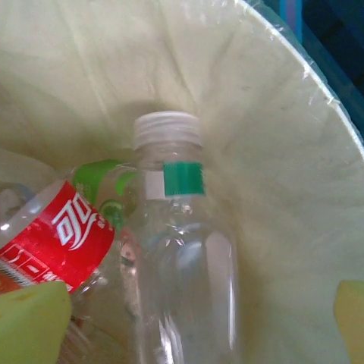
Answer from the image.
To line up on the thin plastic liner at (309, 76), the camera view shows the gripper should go up.
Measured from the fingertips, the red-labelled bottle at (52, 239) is 4.0 inches away.
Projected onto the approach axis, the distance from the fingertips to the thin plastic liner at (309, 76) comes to 2.1 inches.
